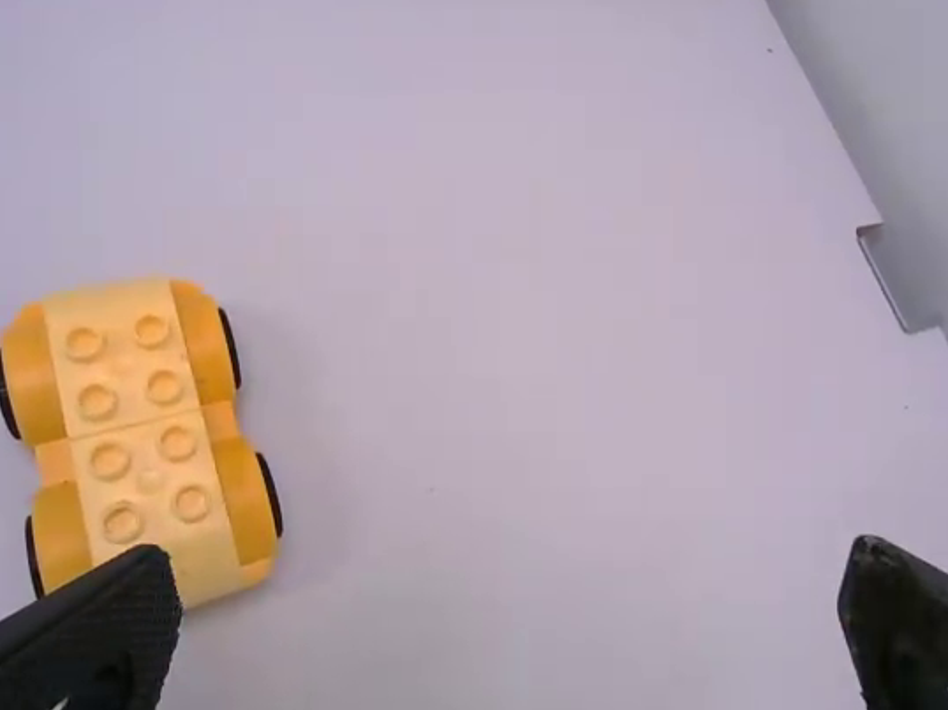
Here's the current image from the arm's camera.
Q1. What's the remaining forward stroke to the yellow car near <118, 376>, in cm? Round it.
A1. About 8 cm, forward only.

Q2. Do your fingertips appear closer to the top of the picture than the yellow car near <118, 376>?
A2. No.

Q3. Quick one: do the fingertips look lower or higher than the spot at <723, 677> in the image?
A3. In the image, the fingertips appear higher than the spot at <723, 677>.

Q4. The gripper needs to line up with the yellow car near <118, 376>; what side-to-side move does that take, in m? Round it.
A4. My estimate is 0.10 m to the left.

